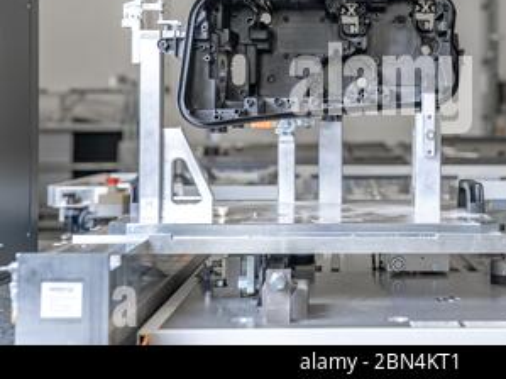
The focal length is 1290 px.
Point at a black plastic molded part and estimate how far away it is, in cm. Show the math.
Location: (302, 34)
Edge pixels: (183, 65), (454, 17)
Apparent size = √((454 - 183)² + (65 - 17)²) = 275 px
True size ≈ 41.1 cm
Depth = focal length × true size / apparent size = 1290 × 41.1 / 275 = 192.8 cm
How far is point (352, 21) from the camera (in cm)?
191.7
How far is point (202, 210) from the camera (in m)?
1.870
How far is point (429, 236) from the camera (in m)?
1.786
